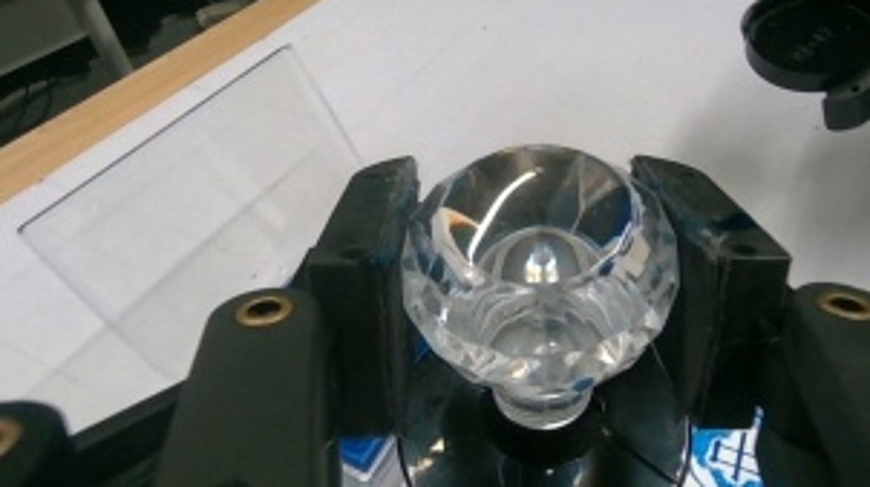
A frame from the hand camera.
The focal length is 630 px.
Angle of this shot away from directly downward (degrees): 47
